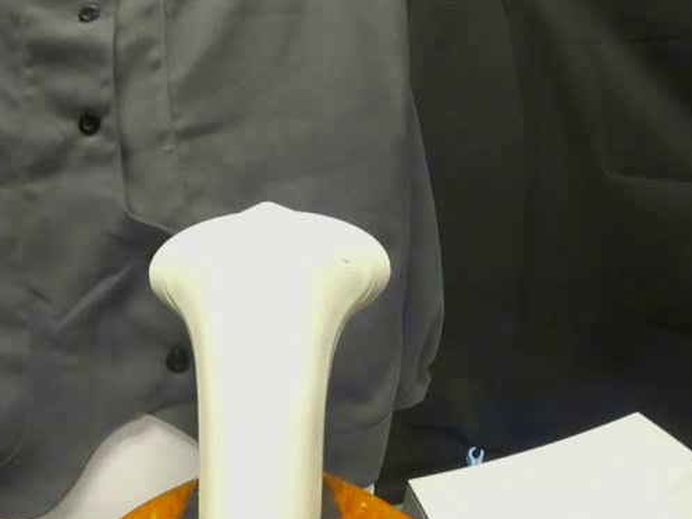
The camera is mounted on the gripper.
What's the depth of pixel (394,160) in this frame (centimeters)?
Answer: 27.7
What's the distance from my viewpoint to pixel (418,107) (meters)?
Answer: 0.967
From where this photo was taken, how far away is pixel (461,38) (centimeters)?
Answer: 95.4
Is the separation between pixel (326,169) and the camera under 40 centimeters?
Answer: yep
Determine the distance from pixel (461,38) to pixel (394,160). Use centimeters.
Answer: 90.5
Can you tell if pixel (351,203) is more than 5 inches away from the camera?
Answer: yep
